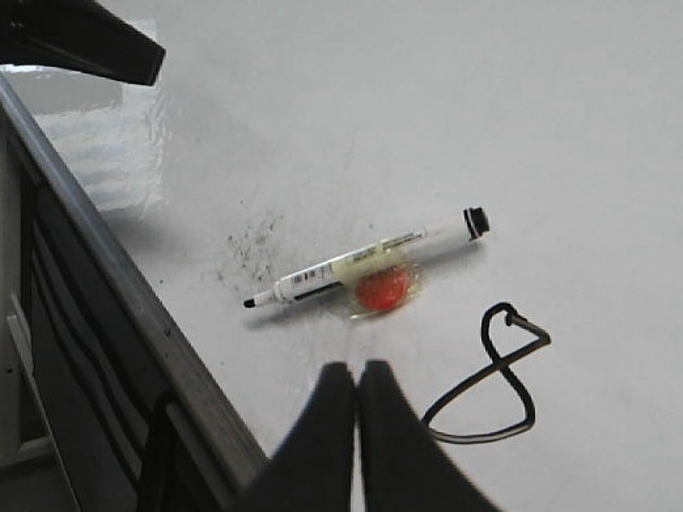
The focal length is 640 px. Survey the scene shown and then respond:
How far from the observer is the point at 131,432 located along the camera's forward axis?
1.857 feet

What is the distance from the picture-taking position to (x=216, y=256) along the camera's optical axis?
40.9cm

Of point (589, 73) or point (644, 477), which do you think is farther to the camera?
point (589, 73)

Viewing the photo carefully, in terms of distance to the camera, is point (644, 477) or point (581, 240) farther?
point (581, 240)

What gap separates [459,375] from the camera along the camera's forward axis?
11.40 inches

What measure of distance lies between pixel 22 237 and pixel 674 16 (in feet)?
3.08

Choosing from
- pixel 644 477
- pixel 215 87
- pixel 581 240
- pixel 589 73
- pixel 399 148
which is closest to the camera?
pixel 644 477

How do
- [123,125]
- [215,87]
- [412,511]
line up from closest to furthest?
1. [412,511]
2. [215,87]
3. [123,125]

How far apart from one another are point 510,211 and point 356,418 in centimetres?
24.4

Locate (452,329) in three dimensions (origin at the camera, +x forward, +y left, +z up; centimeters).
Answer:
(30.3, -5.2, -3.5)

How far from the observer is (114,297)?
440mm

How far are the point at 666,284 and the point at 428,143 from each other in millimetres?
155

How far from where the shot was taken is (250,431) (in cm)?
32.8

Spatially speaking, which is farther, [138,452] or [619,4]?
[138,452]

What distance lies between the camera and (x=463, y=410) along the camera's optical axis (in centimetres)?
28.0

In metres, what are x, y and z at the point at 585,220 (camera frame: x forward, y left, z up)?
(0.292, -0.112, 0.016)

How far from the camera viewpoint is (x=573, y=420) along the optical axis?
25.5 centimetres

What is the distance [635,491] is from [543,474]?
0.03m

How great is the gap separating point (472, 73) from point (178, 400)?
251 millimetres

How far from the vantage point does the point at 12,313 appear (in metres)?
1.04

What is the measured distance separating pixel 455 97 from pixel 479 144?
0.04 metres

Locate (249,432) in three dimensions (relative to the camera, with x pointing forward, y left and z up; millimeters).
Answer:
(328, 46, -89)

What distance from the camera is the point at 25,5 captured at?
29.2 cm
